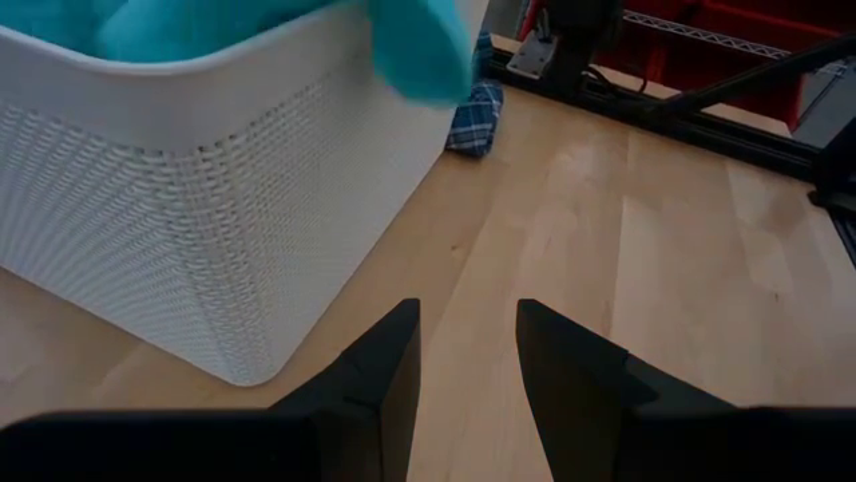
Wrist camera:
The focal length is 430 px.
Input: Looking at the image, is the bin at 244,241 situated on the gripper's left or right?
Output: Left.
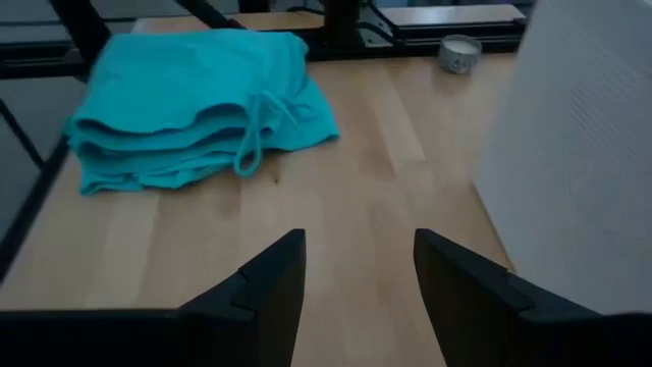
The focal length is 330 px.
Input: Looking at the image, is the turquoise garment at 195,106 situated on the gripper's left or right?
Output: Left.
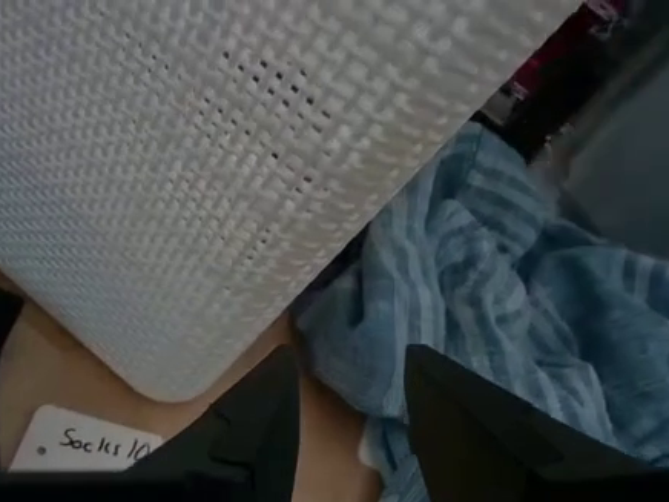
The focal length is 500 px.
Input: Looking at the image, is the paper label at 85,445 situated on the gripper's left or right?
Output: Left.
